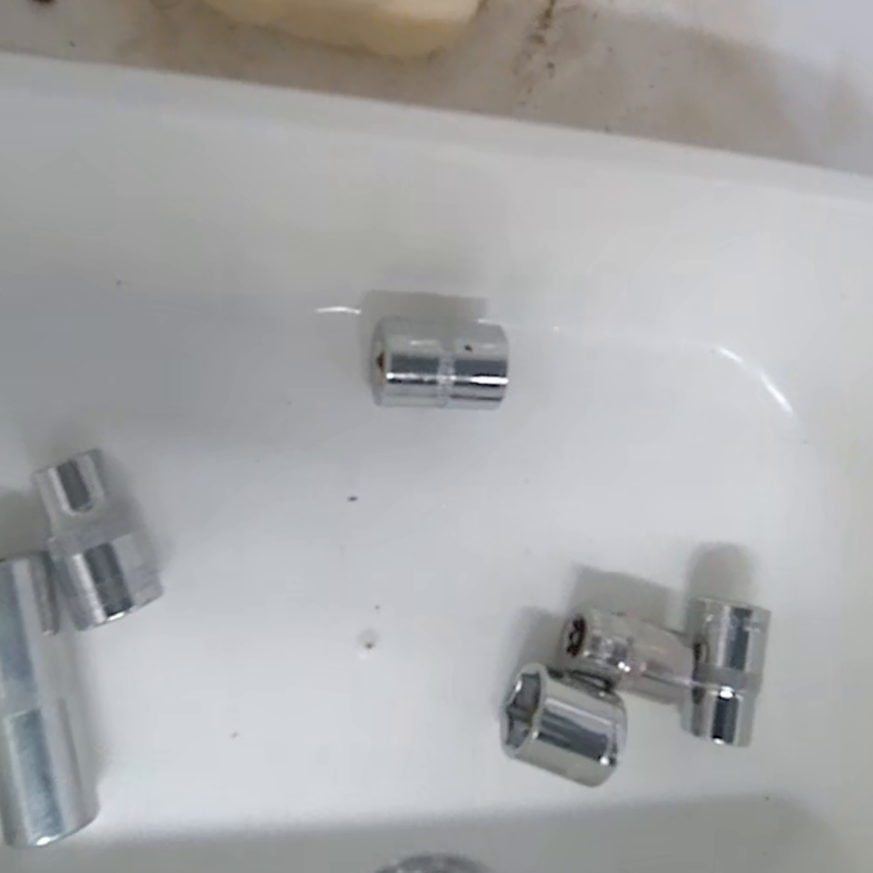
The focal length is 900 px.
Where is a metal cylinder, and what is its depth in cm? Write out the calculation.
Location: (19, 652)
Edges: (0, 560), (56, 838)
Apparent size = √((56 - 0)² + (838 - 560)²) = 284 px
Physical size ≈ 4.9 cm
Distance from the camera = focal length · physical size / apparent size = 900 · 4.9 / 284 = 15.5 cm
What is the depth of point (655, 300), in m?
0.190
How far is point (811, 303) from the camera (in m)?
0.177
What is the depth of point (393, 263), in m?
0.175
